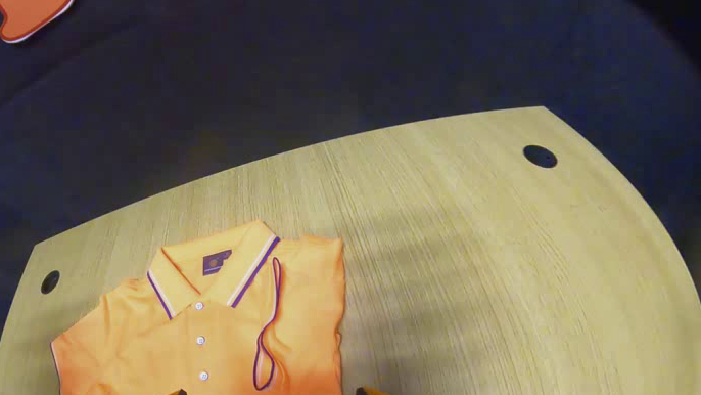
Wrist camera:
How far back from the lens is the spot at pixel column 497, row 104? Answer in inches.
20.9

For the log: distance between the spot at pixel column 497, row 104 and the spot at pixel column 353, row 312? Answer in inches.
18.8

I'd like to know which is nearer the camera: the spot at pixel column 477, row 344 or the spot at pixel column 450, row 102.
spot at pixel column 477, row 344

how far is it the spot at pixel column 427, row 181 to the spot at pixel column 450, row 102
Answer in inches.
7.5

